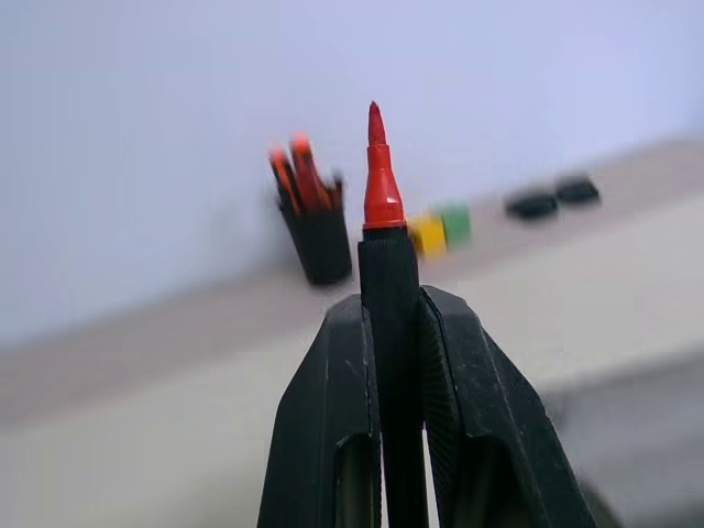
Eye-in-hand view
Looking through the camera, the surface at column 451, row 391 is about 2.6in away.
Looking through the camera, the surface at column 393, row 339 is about 3.6in away.
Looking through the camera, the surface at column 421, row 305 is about 3.6in away.
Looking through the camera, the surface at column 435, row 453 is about 2.9in away.
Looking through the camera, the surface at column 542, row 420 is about 2.4in away.
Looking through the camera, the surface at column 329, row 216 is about 20.3in away.
